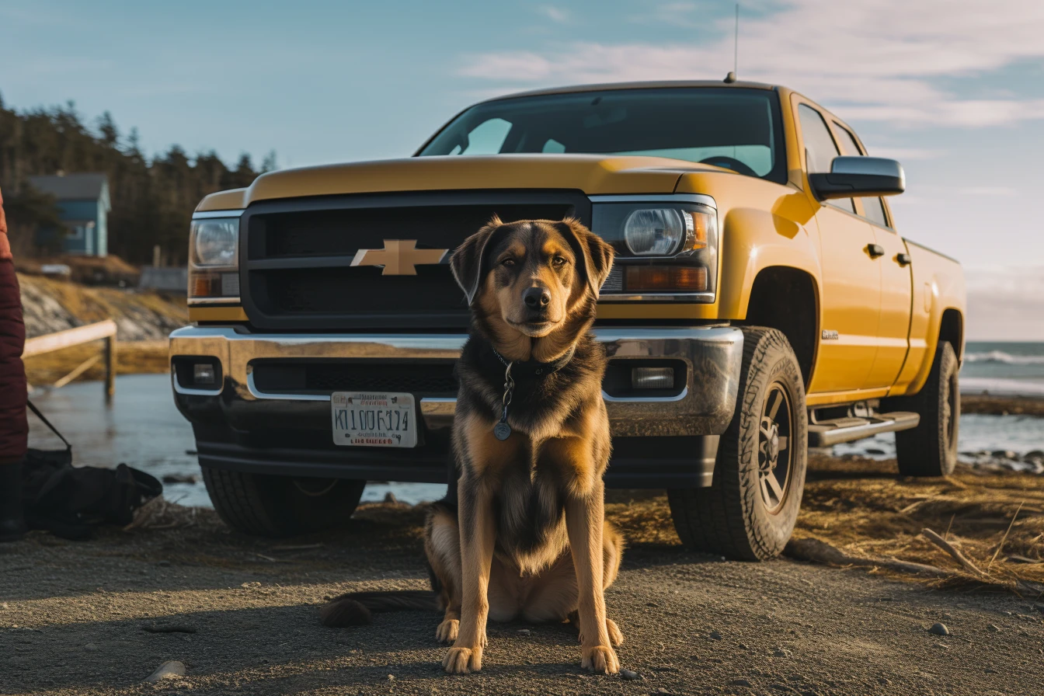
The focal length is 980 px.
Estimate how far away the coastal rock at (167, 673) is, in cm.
277.9
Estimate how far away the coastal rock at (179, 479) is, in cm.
740.0
